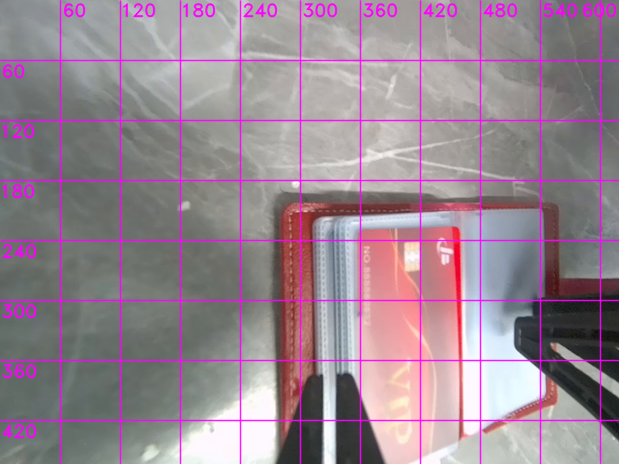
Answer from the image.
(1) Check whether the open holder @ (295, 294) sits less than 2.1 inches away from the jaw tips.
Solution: Yes
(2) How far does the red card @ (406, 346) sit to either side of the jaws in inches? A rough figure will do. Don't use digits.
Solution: Right one inch
